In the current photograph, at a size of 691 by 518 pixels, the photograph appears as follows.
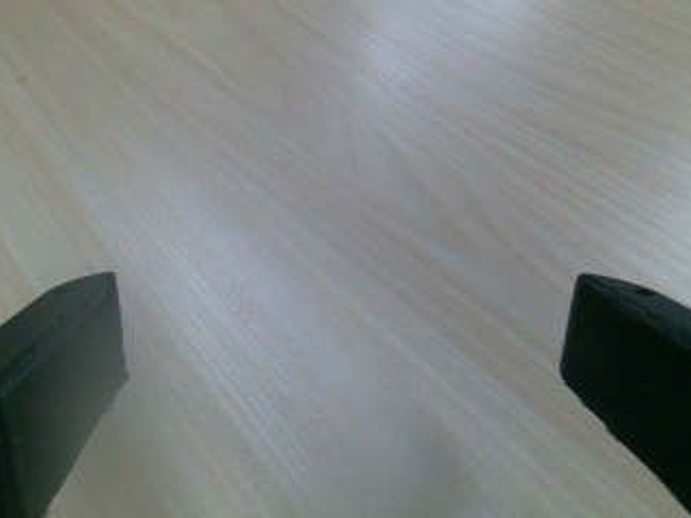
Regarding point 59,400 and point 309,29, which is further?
point 309,29

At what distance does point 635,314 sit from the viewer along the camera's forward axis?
8.4cm

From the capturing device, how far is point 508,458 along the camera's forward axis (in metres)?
0.141

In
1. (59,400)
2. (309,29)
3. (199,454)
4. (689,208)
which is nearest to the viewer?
(59,400)

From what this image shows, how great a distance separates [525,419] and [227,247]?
4.49 inches

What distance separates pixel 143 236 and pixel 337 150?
8.9cm

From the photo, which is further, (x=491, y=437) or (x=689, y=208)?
(x=689, y=208)

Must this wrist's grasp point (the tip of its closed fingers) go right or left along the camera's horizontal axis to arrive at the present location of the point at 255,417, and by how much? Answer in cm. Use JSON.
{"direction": "left", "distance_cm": 2.5}

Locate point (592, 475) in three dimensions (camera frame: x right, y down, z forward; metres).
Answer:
(0.070, 0.062, 0.141)

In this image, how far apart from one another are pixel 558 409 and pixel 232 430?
0.100m

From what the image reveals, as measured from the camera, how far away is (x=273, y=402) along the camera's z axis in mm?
142

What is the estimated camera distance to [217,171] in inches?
7.53

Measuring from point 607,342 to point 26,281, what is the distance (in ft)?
0.568

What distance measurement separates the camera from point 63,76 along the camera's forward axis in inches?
8.54

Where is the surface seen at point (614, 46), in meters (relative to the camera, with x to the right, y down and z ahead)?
(0.142, -0.113, 0.263)

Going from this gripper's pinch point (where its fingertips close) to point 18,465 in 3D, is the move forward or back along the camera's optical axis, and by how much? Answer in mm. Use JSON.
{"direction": "back", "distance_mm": 55}

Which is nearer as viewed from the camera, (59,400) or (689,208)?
(59,400)

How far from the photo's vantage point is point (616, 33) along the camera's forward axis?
270mm

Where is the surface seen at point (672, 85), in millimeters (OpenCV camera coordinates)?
(160, -86, 247)

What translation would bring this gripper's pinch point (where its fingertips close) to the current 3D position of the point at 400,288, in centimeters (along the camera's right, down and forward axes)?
(2.1, 0.4, 5.6)

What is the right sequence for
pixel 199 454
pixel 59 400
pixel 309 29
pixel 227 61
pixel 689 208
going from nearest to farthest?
pixel 59 400, pixel 199 454, pixel 689 208, pixel 227 61, pixel 309 29

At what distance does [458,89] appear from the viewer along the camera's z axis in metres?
0.233

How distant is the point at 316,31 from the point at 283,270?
15.2cm

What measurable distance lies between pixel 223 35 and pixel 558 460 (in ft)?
0.791

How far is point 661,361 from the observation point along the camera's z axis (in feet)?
0.258

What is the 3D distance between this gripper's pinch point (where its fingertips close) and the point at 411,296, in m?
0.060

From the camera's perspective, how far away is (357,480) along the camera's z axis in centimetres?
13.3
